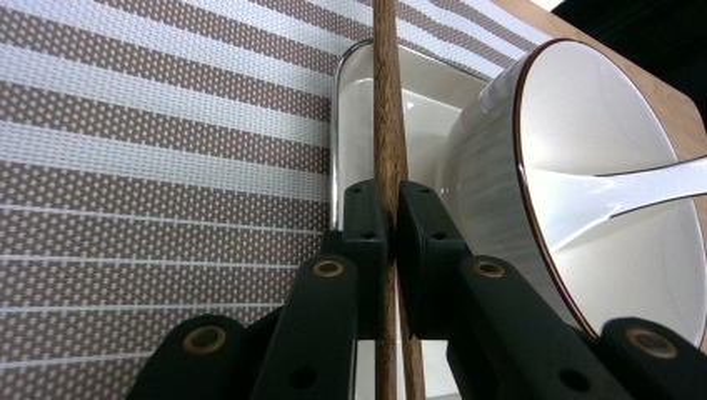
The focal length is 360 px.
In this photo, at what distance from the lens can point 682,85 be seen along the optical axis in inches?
40.87

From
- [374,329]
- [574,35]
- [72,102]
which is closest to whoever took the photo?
[374,329]

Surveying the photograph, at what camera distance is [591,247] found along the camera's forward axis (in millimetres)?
171

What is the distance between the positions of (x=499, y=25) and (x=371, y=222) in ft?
0.674

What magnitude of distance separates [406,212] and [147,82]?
0.093m

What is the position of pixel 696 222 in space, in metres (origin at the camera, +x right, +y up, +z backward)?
(0.140, -0.009, -0.147)

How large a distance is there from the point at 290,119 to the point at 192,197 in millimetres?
47

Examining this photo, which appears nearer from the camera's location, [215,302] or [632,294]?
[215,302]

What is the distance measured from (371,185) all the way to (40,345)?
93 mm

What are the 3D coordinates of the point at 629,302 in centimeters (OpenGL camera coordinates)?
(11.2, -4.2, -14.6)

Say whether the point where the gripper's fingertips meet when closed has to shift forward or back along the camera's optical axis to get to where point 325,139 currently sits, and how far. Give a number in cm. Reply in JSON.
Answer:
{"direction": "forward", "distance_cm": 3.2}

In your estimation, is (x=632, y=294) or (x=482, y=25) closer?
(x=632, y=294)

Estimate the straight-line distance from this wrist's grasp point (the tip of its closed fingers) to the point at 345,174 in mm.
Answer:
38

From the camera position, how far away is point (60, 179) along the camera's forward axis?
0.325 ft

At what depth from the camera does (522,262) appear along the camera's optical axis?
96mm

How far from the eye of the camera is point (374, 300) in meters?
0.080

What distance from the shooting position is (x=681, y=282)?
0.140m

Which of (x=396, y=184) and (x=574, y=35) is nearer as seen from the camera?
(x=396, y=184)

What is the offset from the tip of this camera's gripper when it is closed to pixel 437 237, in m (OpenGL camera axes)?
(0.009, -0.001, 0.033)

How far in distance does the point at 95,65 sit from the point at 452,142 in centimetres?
11.7

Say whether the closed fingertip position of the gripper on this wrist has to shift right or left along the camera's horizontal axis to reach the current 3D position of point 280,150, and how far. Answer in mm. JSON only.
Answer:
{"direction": "left", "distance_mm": 36}

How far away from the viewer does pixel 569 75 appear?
0.453ft

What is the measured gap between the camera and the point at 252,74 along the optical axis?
0.445 ft

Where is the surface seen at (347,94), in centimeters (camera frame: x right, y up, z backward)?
(-0.3, 4.5, -15.3)

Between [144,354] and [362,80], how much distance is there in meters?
0.128

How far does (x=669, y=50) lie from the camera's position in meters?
1.041

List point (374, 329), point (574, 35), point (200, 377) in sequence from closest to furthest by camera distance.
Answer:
point (200, 377) < point (374, 329) < point (574, 35)
